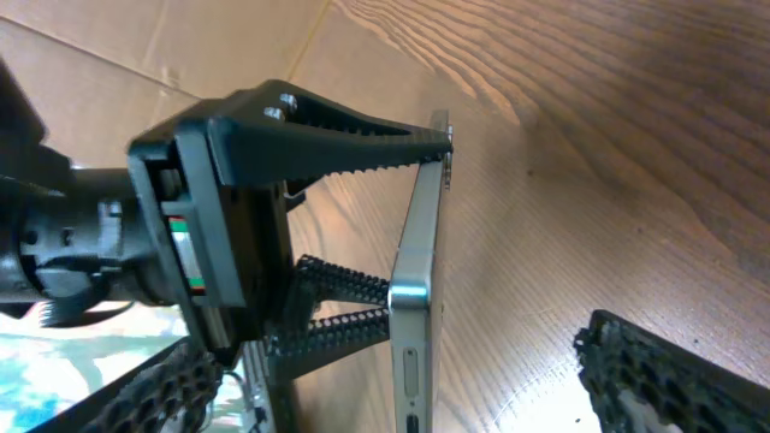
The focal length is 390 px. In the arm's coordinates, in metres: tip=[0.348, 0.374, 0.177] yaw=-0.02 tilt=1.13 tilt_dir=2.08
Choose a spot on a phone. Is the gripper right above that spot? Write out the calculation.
Phone: pixel (415, 306)
Spot straight below the gripper: (632, 387)
Error right in the image: about 0.023 m, ignoring height (the point only appears left of the landing spot because of the viewpoint)
Error up in the image: about 0.007 m
Image right, in the arm's axes = (cos(yaw), sin(yaw)) = (cos(-0.02), sin(-0.02)) = (1.000, -0.020)
Image up, in the arm's axes = (-sin(yaw), cos(yaw)) = (0.020, 1.000)
Move = error right * image right + error up * image up = 0.023 * (1.000, -0.020) + 0.007 * (0.020, 1.000) = (0.023, 0.007) m
Target = tip + move = (0.348, 0.374) + (0.023, 0.007) = (0.371, 0.381) m
Distance to move = sqrt(0.023^2 + 0.007^2) = 0.024 m
Lined up (within 0.02 m)? 0.024 >= 0.02, so no
